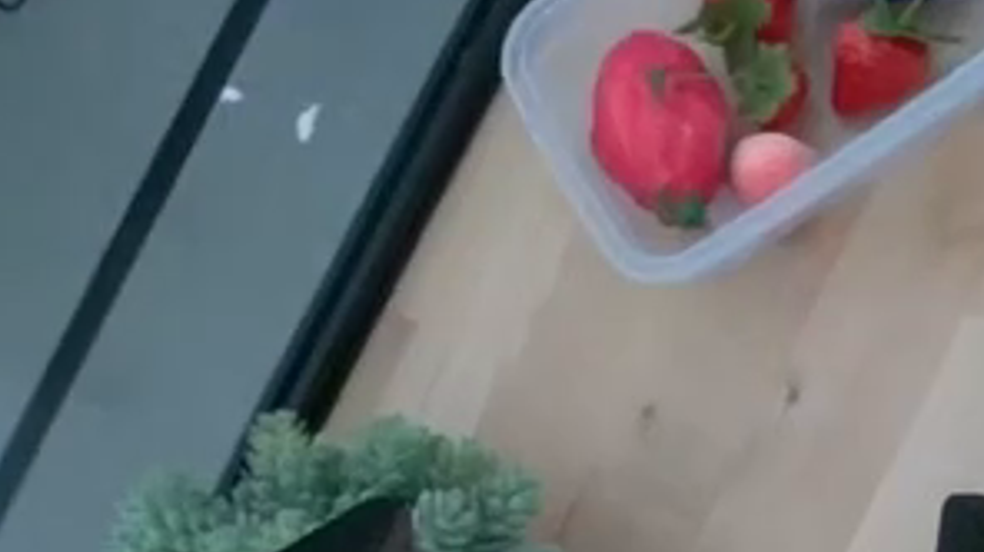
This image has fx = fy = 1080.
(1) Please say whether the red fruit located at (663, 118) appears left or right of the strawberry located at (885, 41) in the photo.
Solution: left
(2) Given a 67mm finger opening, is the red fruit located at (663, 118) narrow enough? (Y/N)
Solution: Y
